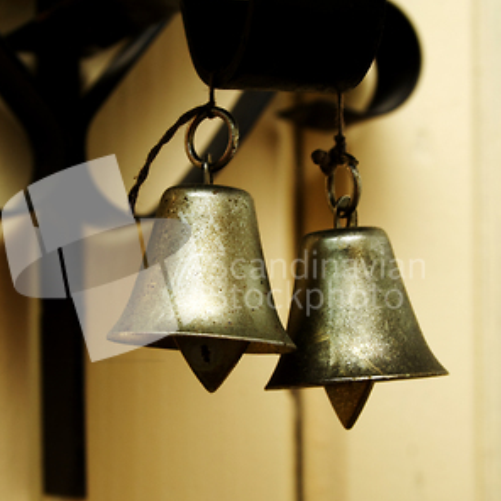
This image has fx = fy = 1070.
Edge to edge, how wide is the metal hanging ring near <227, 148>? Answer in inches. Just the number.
0.5
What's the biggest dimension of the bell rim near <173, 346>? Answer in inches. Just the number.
1.7
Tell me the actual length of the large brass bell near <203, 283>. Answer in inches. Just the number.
2.3
